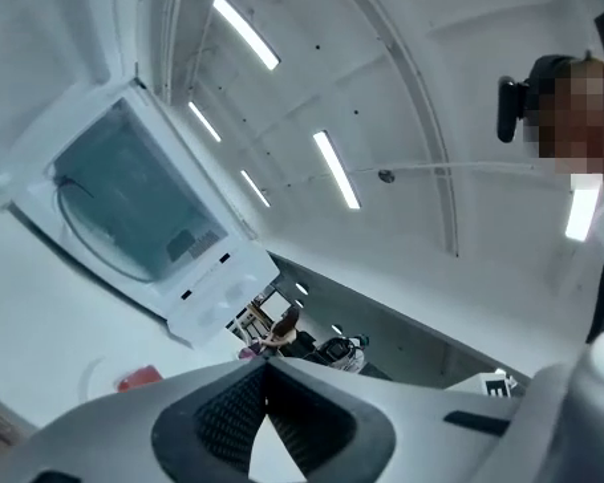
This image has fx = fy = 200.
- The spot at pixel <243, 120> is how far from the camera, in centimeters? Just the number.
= 439.1
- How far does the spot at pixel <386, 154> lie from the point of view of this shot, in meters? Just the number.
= 2.843
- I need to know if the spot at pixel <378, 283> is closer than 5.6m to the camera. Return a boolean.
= true
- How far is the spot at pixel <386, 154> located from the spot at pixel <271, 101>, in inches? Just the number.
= 94.7
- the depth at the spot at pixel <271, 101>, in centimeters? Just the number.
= 349.1
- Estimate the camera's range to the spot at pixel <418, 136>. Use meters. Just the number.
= 2.318
